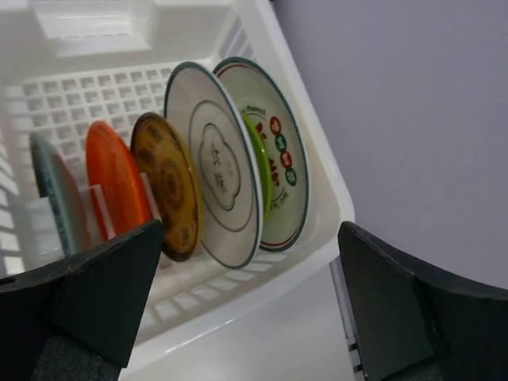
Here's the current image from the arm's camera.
the dish rack @ (x=83, y=61) or the plate @ (x=202, y=113) closer to fingers
Use a full sentence.
Checking the dish rack @ (x=83, y=61) against the plate @ (x=202, y=113), the one nearer my gripper is the plate.

